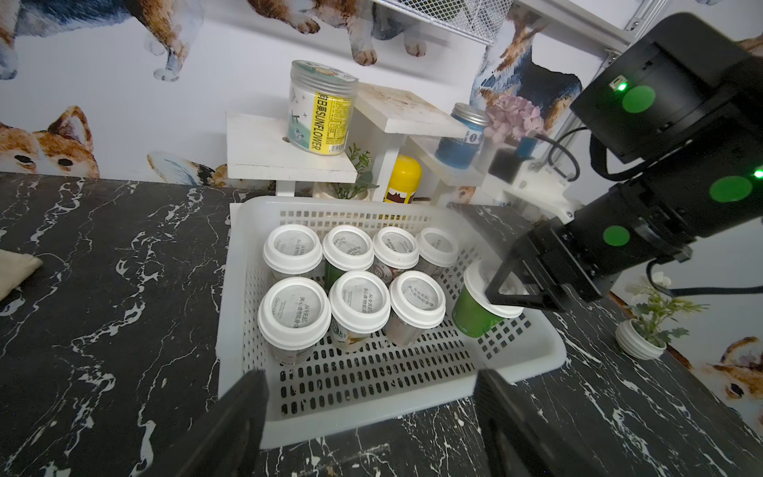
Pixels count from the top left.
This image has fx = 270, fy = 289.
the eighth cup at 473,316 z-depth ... 34.8 centimetres
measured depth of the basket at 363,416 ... 19.5 centimetres
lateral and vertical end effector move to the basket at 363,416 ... 0.8 centimetres to the left / 11.3 centimetres down
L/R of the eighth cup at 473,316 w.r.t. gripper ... Right
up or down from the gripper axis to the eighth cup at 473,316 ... Down
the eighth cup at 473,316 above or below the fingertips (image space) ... Above
